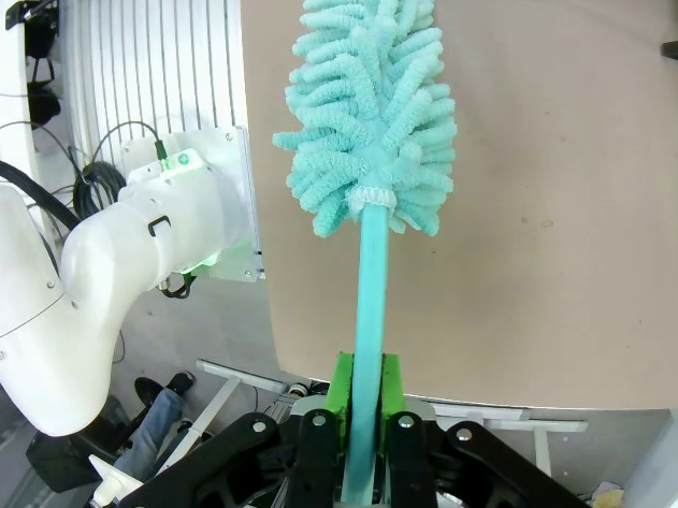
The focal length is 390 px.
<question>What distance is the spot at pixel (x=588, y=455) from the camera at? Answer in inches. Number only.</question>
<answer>51.9</answer>
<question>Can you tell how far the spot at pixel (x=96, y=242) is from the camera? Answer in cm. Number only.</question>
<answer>32.0</answer>
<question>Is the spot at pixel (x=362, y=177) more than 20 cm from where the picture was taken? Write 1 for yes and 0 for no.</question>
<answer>0</answer>
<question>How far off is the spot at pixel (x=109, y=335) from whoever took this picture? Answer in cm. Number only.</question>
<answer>32.8</answer>
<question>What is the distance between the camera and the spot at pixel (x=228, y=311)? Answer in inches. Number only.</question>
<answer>64.5</answer>
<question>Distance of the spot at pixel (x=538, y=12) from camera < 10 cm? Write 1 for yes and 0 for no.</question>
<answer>0</answer>
